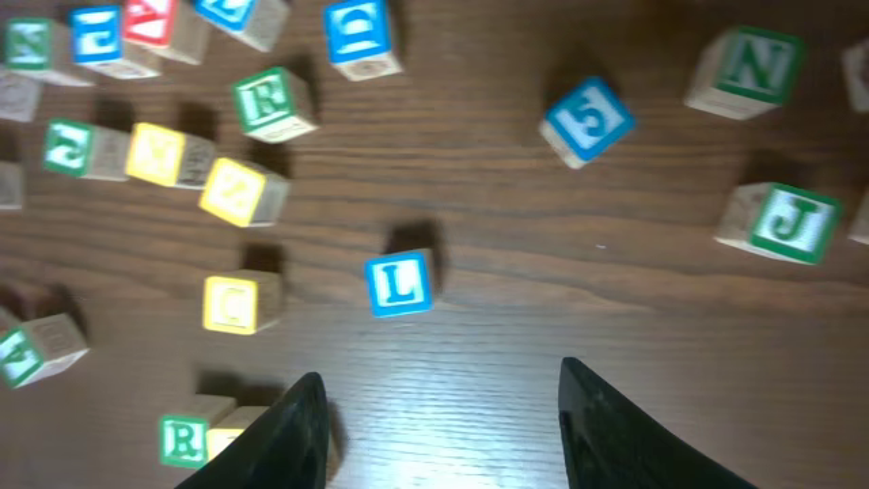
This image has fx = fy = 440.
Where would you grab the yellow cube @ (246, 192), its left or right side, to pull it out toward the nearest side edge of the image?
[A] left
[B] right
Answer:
[A] left
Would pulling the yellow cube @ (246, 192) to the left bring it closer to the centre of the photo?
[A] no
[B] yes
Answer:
[A] no
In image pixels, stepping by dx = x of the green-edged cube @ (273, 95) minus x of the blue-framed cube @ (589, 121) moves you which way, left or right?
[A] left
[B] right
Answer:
[A] left
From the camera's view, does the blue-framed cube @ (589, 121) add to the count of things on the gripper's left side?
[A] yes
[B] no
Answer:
[B] no
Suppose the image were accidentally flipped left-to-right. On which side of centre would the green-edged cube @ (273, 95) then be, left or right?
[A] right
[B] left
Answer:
[A] right
